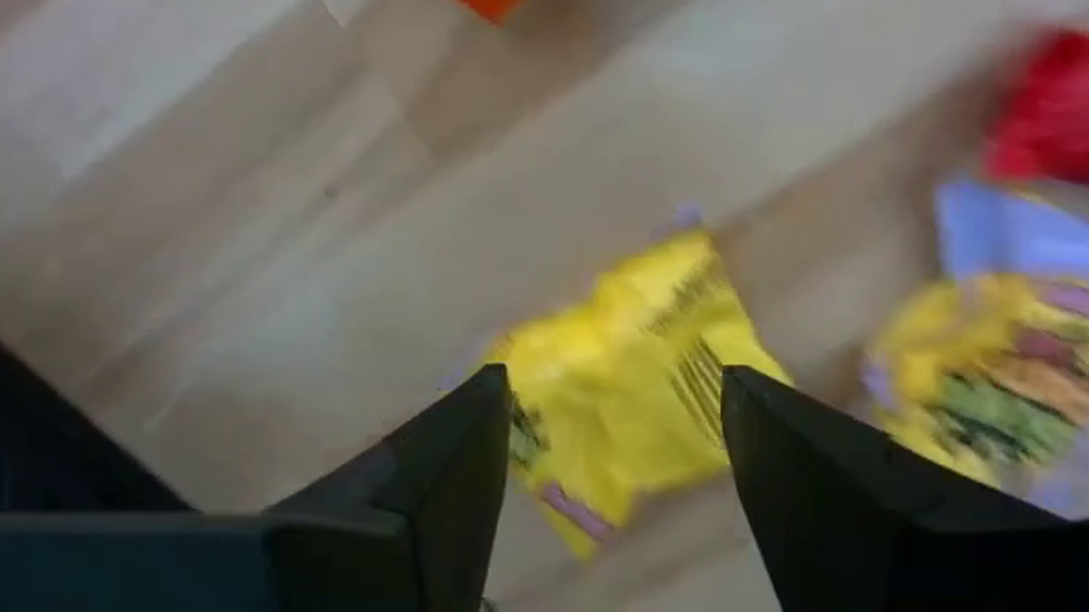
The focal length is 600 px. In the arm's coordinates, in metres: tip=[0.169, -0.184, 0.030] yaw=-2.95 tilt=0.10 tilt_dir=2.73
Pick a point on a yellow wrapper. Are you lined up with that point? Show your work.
Yellow wrapper: at (623, 411)
Going straight down, the gripper lands at: (600, 325)
Offset right in the picture: about 0.006 m
Offset up in the picture: about -0.022 m
Picture right, in the arm's axes = (cos(yaw), sin(yaw)) = (cos(-2.95), sin(-2.95)) = (-0.982, -0.190)
Picture up, in the arm's axes = (-sin(yaw), cos(yaw)) = (0.190, -0.982)
Move = offset right * picture right + offset up * picture up = 0.006 * (-0.982, -0.190) + (-0.022) * (0.190, -0.982) = (-0.010, 0.020) m
Goal = tip + move = (0.169, -0.184) + (-0.010, 0.020) = (0.159, -0.164) m
Length of the move = sqrt((-0.010)^2 + 0.020^2) = 0.022 m
Lined up (within 0.02 m)? 0.022 >= 0.02, so no
